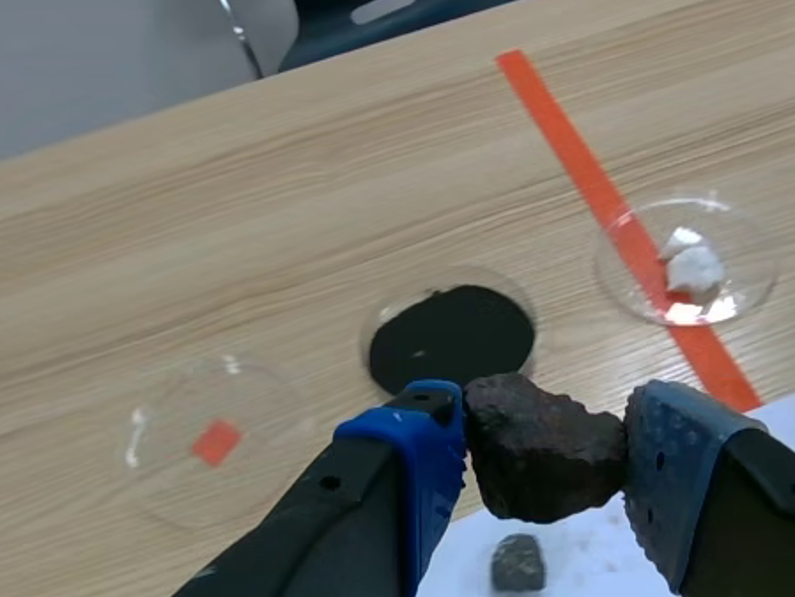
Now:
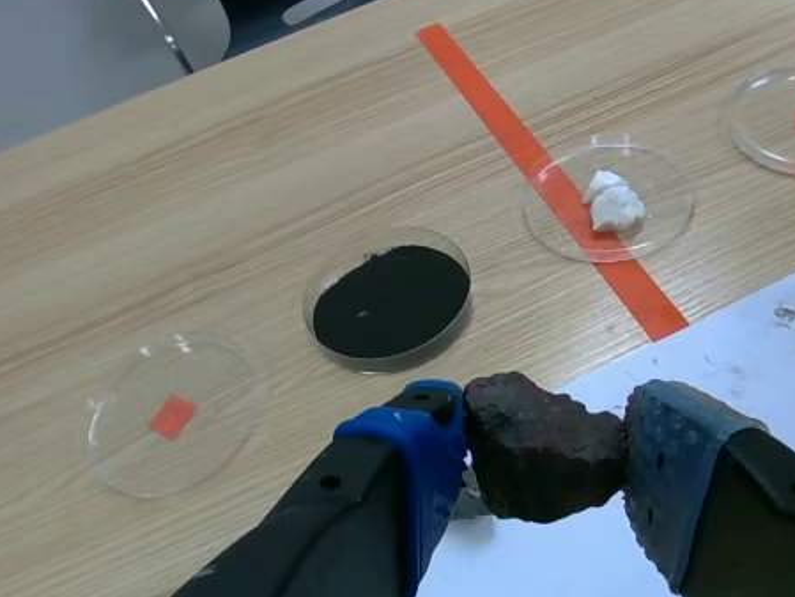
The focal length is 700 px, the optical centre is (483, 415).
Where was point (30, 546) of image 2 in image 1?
[61, 564]
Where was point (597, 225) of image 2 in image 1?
[673, 286]
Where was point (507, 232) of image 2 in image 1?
[576, 282]
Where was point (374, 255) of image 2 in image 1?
[436, 292]
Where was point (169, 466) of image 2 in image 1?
[208, 495]
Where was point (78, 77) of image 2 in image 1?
[144, 58]
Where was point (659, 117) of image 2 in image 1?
[744, 174]
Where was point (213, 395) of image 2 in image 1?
[259, 424]
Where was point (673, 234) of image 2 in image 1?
[752, 303]
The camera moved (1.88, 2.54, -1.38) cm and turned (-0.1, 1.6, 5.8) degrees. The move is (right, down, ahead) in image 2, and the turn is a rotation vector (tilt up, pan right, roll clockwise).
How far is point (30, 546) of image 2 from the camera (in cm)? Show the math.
Match in image 1: (61, 564)
Lens distortion: small
With the camera's turn undone = (61, 564) rotated by (0.1, -1.6, -5.8) degrees = (52, 609)
Shift in y = 609 - 546 = 63 px
Pixels from centre = 609 - 415 = 194 px
Depth = (focal length * move down - pixels from centre * move ahead) / shift = (700 * 2.54 - 194 * (-1.38)) / 63 = (1778 - (-267.72)) / 63 = 2045.72 / 63 = 32.5 cm
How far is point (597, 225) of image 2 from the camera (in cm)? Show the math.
Match in image 1: (673, 286)
Lens distortion: small
With the camera's turn undone = (673, 286) rotated by (0.1, -1.6, -5.8) degrees = (638, 268)
Shift in y = 268 - 225 = 43 px
Pixels from centre = 268 - 415 = -147 px
Depth = (focal length * move down - pixels from centre * move ahead) / shift = (700 * 2.54 - (-147) * (-1.38)) / 43 = (1778 - 202.86) / 43 = 1575.14 / 43 = 36.6 cm
